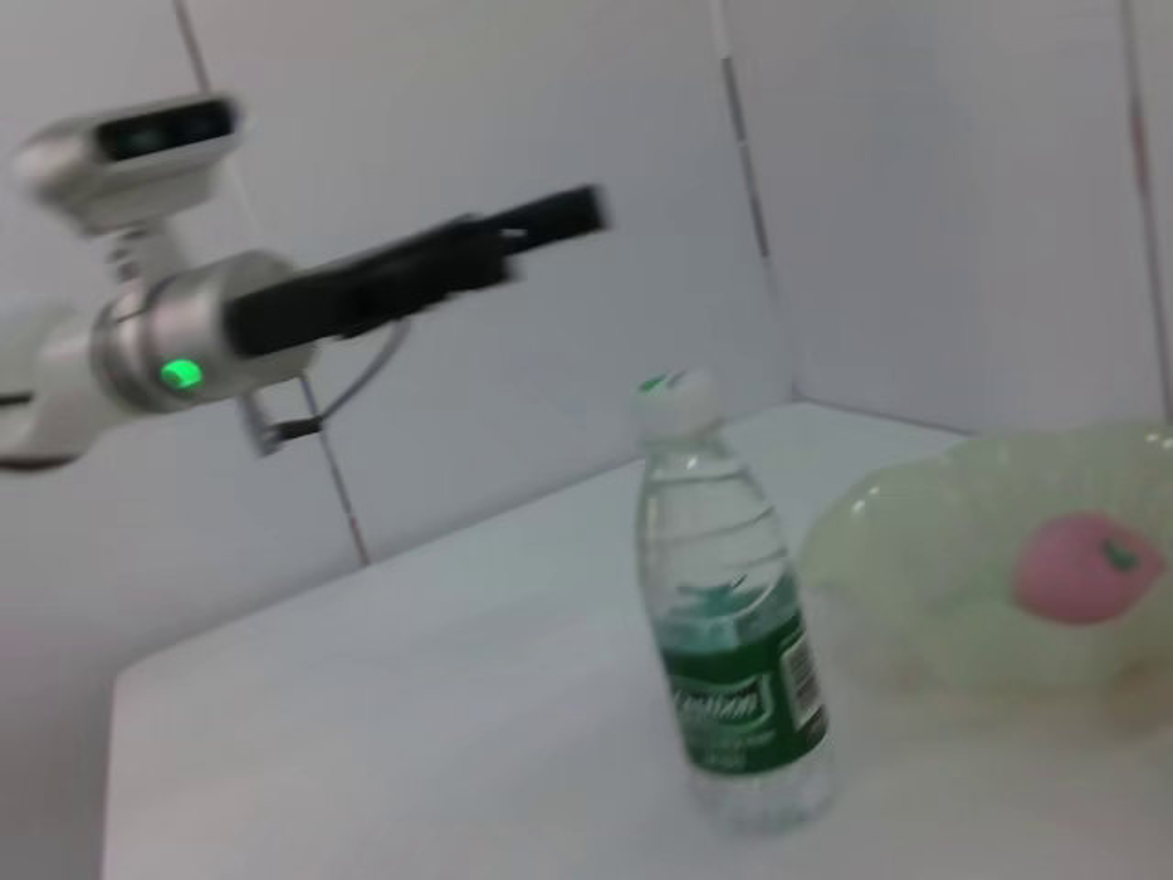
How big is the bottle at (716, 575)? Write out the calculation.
Real size ≈ 18.1 cm
Edge pixels: (666, 376), (780, 829)
Size in pixels = sqrt((780 - 666)^2 + (829 - 376)^2) = 467 px
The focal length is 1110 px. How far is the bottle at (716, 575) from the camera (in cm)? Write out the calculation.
Distance = focal length * real size / size in pixels = 1110 * 18.1 / 467 = 43.0 cm
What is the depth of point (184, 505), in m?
0.831
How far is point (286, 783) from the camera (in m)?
0.583
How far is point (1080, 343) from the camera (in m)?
0.666
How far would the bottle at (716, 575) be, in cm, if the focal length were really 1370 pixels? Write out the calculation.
Distance = focal length * real size / size in pixels = 1370 * 18.1 / 467 = 53.1 cm
